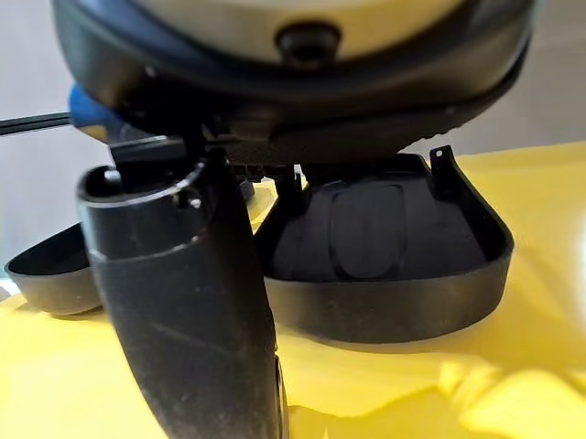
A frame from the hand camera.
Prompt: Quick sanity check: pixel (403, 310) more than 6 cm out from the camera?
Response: yep

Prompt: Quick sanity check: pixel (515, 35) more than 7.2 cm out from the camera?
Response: nope

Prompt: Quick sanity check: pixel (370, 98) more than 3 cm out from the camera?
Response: yep

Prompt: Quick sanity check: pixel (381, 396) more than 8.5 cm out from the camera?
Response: yep

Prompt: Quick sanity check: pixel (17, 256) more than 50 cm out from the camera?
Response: nope

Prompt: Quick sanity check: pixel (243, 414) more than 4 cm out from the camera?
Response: yep

